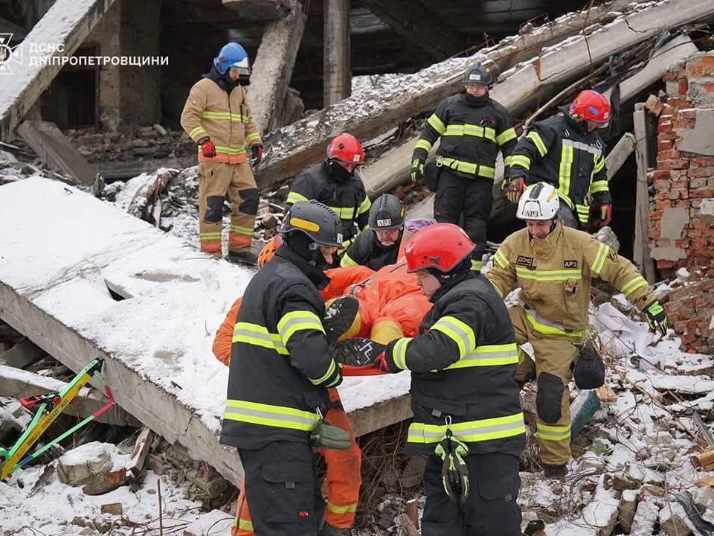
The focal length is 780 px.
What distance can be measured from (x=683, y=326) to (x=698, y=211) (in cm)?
98

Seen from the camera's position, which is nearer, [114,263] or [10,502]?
[10,502]

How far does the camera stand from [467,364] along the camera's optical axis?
3260 millimetres

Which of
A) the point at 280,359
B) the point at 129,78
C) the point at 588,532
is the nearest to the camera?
the point at 280,359

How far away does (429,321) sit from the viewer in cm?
335

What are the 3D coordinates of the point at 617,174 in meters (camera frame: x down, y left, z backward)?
(-1.07, -2.99, -8.97)

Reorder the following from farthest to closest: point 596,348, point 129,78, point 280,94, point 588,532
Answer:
point 129,78 → point 280,94 → point 596,348 → point 588,532

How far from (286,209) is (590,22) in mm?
3767

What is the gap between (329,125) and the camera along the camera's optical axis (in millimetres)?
8302

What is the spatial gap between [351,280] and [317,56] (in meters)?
11.4

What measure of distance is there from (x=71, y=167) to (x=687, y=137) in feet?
23.9

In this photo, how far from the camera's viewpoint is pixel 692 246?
6.55 m

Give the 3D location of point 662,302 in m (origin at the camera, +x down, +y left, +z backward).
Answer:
(0.27, -2.40, -6.16)

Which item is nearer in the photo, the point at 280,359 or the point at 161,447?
the point at 280,359

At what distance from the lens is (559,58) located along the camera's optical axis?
7.73m

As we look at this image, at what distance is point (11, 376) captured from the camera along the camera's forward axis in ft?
17.4

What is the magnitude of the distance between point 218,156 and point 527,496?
346cm

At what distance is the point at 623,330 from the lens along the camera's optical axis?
6.06 m

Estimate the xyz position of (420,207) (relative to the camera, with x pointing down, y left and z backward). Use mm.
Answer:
(-580, -608, -7475)

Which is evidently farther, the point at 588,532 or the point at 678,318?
the point at 678,318

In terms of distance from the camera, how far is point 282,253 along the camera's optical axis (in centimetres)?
334

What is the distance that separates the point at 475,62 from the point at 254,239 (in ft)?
9.97

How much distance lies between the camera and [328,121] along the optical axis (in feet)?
27.3
